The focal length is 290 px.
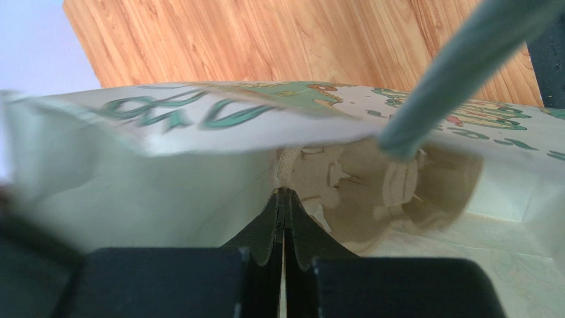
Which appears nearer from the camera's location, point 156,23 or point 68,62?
point 156,23

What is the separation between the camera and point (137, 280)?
3.1cm

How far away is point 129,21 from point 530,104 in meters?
0.60

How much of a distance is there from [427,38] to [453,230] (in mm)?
183

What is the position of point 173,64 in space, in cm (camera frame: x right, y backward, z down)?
(-19.3, -48.5, -16.5)

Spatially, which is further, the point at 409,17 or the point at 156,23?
the point at 156,23

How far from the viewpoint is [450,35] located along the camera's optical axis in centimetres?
25.9

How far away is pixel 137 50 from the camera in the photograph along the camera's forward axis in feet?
1.73

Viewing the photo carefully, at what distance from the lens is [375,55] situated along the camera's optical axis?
301mm

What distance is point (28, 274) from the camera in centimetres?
6.3

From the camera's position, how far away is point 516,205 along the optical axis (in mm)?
255

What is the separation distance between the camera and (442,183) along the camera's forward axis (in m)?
0.26

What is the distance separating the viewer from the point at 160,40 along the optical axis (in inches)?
18.94

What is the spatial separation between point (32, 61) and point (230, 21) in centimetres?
46.1

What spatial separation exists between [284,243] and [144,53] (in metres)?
0.55

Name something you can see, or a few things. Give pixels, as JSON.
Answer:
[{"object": "brown pulp carrier", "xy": [398, 185]}]

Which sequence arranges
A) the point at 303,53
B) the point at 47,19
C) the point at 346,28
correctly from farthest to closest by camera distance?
the point at 47,19 > the point at 303,53 > the point at 346,28

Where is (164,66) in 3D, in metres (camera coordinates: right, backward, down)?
(-0.213, -0.498, -0.167)
